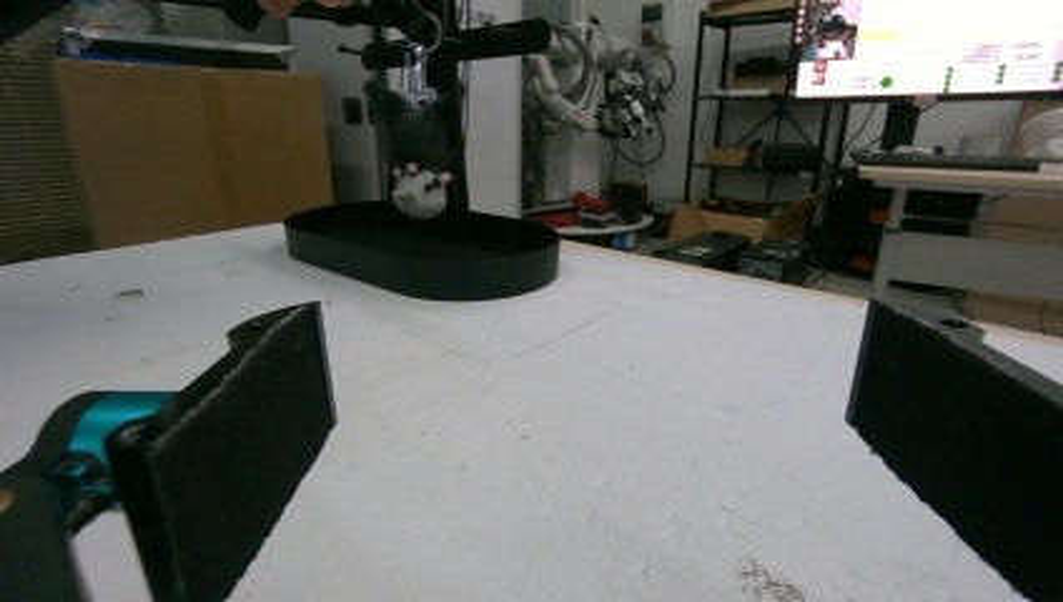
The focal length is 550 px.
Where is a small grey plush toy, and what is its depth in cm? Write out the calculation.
Pixel: (412, 119)
Endpoints: (406, 96), (436, 215)
Span in the image = √((436 - 406)² + (215 - 96)²) = 123 px
Real span ≈ 11.1 cm
Depth = focal length · real span / span in the image = 550 · 11.1 / 123 = 49.6 cm
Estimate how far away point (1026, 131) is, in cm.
134.3
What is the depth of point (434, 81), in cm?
49.9
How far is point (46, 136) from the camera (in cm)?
205.1
